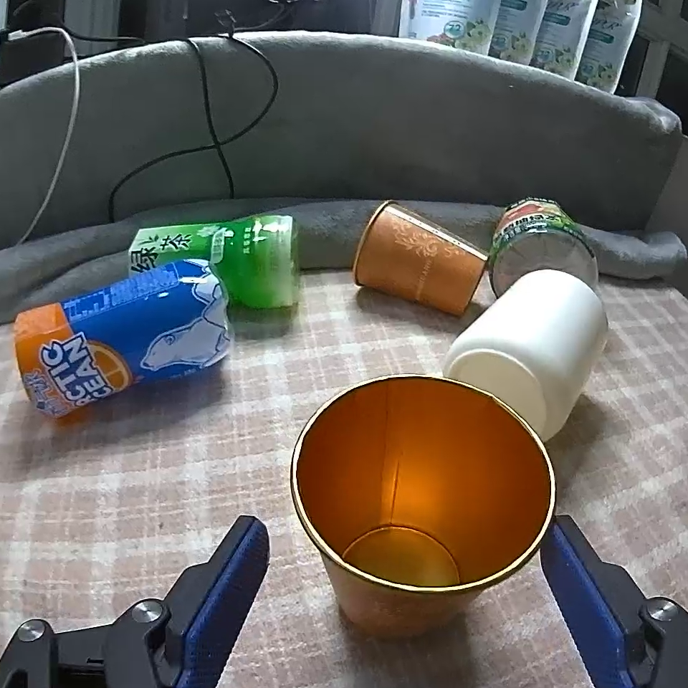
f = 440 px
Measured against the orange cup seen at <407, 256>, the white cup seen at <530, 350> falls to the right in the image.
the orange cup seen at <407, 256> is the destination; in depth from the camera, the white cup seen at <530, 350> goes farther
